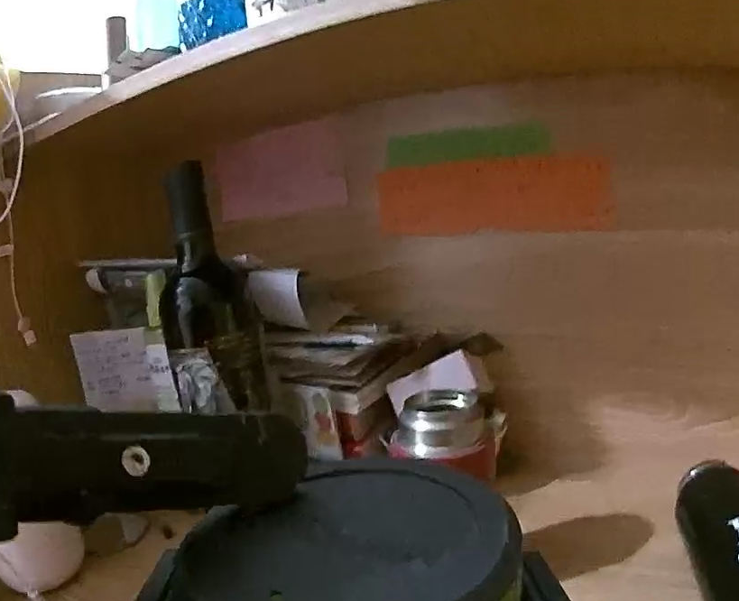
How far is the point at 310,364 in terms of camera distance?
442mm

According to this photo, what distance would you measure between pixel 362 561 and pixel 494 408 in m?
0.399

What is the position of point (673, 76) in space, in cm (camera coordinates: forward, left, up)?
(38.3, -24.5, 19.7)

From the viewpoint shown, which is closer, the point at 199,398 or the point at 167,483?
the point at 167,483

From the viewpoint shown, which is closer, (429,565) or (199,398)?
(429,565)

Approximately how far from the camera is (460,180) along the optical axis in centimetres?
48.7

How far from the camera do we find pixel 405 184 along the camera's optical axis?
1.669ft

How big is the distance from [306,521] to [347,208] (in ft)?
1.499

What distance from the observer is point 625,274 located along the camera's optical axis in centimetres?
44.0

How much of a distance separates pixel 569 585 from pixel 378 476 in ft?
0.904

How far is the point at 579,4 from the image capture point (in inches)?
9.89

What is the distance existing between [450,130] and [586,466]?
0.328m

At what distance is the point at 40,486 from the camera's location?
0.234 ft

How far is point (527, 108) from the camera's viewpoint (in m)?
0.447

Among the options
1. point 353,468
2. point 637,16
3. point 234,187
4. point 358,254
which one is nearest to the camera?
point 353,468

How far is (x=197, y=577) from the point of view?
3.32 inches

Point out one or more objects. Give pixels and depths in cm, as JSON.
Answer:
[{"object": "black lid", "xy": [349, 566], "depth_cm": 8.6}]

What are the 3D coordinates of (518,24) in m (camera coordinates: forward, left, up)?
(0.290, -0.086, 0.165)
